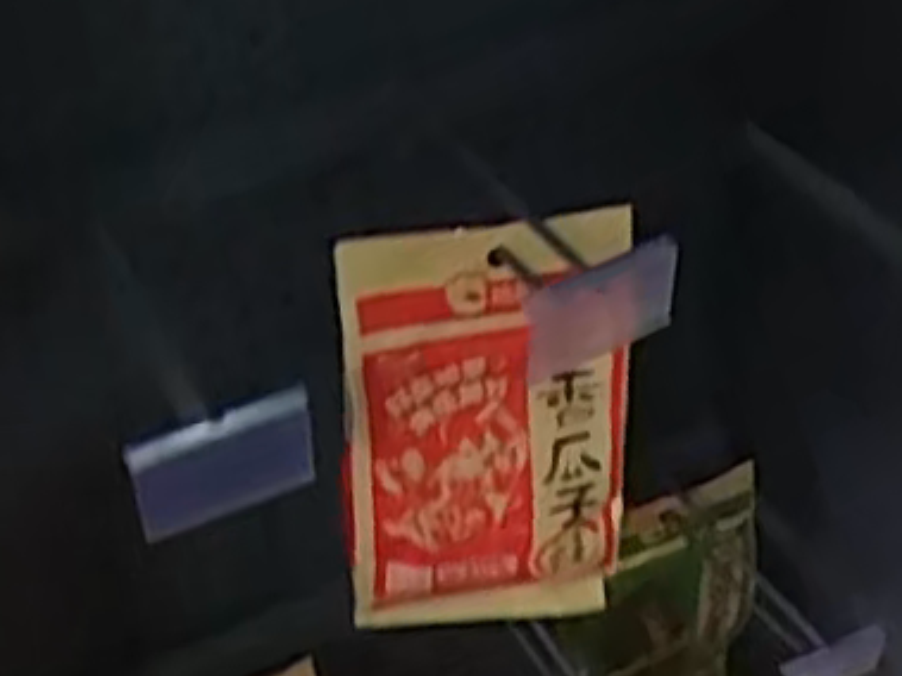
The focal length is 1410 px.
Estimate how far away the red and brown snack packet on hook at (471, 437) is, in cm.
63.6
